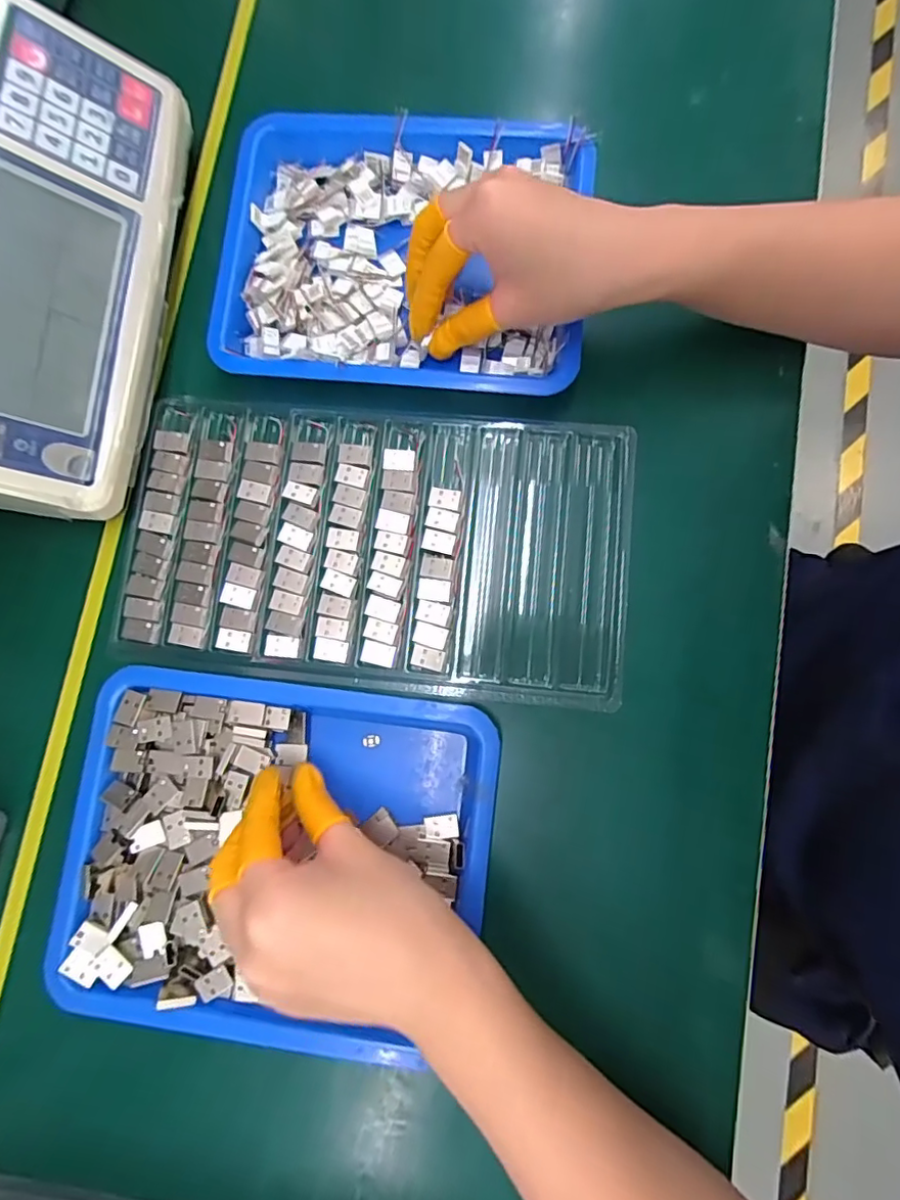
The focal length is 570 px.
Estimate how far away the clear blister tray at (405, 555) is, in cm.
33.2
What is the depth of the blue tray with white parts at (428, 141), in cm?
34.7
